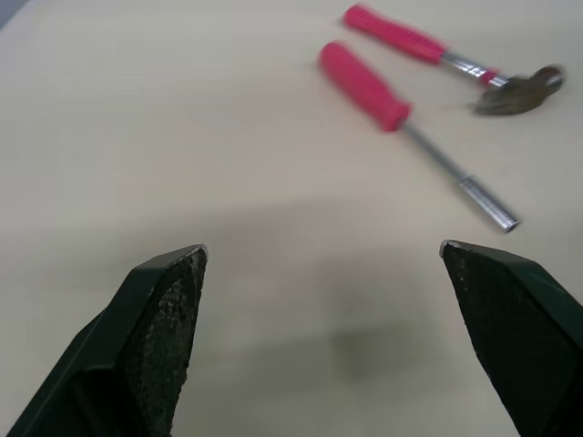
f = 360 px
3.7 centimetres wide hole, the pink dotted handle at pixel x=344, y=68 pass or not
yes
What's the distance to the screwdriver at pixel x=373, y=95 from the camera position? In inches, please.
8.0 inches
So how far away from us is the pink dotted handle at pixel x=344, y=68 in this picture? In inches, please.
8.6 inches
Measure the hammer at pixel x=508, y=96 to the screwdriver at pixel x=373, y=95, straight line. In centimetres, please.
8.7 centimetres
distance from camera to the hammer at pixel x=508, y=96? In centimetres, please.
21.6 centimetres
